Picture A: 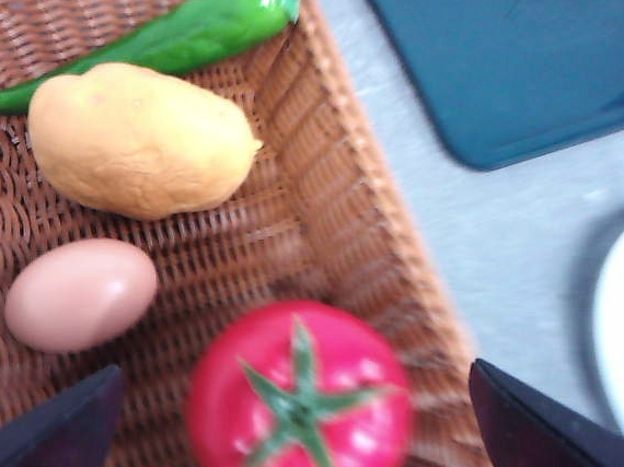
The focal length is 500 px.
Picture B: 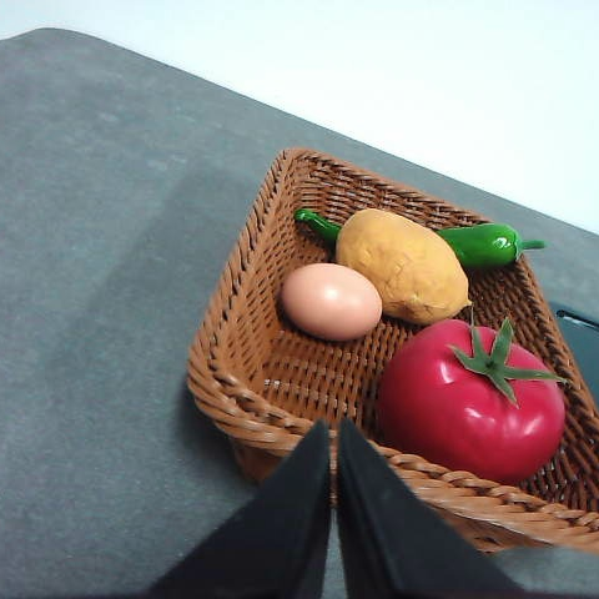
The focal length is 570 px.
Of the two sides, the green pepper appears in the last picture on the right.
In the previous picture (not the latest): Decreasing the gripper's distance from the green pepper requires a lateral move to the left.
